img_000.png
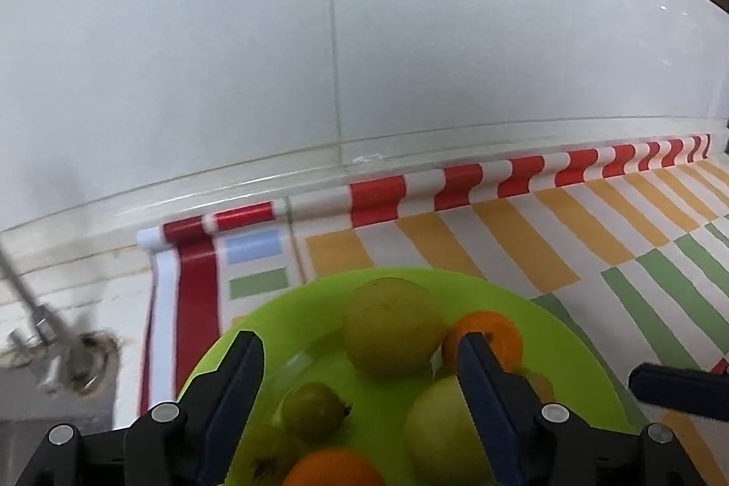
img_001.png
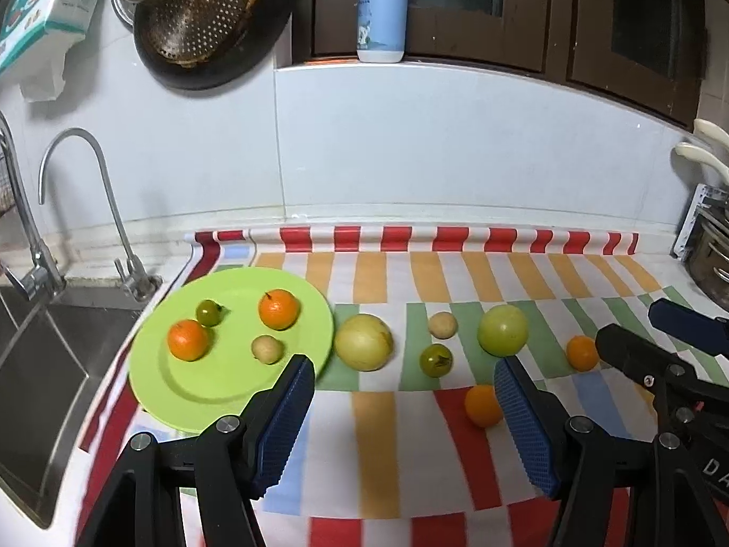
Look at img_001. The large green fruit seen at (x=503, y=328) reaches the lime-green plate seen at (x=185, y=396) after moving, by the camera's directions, 28.6 cm to the left, 5.9 cm down and 5.8 cm back.
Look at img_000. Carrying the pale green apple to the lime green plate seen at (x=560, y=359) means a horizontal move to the right in the frame.
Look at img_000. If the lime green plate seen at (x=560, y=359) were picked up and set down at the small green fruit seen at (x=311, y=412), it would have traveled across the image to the left.
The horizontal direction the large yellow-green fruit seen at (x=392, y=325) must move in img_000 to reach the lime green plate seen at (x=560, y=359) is right.
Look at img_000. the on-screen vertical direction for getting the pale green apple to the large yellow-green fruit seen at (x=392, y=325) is up
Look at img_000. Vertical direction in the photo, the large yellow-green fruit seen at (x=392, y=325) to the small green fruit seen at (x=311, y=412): down.
